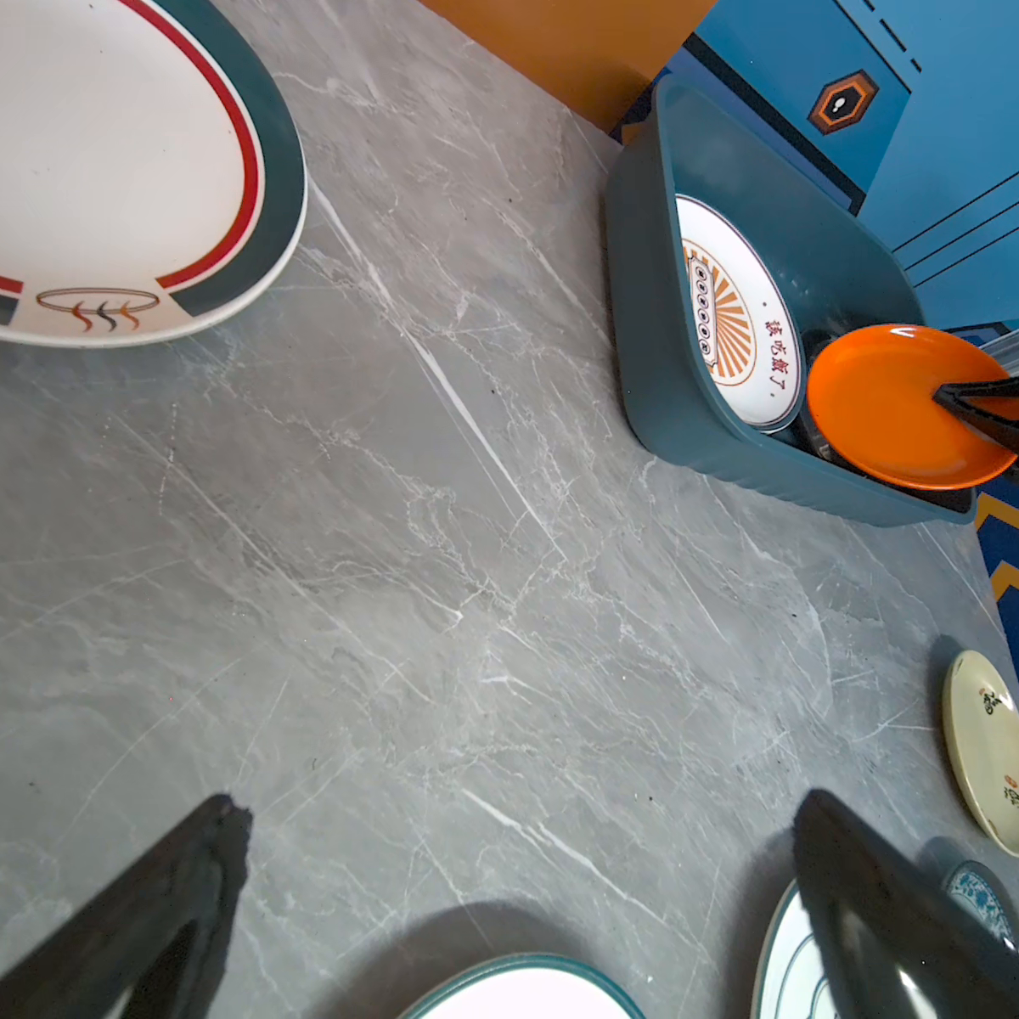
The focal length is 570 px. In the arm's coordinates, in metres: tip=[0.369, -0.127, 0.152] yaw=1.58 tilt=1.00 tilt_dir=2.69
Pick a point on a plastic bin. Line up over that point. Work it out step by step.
Plastic bin: pixel (691, 154)
Spot straight below the gripper: (291, 789)
Offset right in the picture ≈ 0.213 m
Offset up in the picture ≈ 0.384 m
Picture right, in the arm's axes = (cos(yaw), sin(yaw)) = (cos(1.58), sin(1.58)) = (-0.009, 1.000)
Picture up, in the arm's axes = (-sin(yaw), cos(yaw)) = (-1.000, -0.009)
Move = offset right × picture right + offset up × picture up = 0.213 × (-0.009, 1.000) + 0.384 × (-1.000, -0.009) = (-0.386, 0.210) m
New position = tip + move = (0.369, -0.127) + (-0.386, 0.210) = (-0.017, 0.083) m
Distance to move = √((-0.386)² + 0.210²) = 0.439 m
Lined up to begin with (within 0.02 m)? 0.439 ≥ 0.02, so no
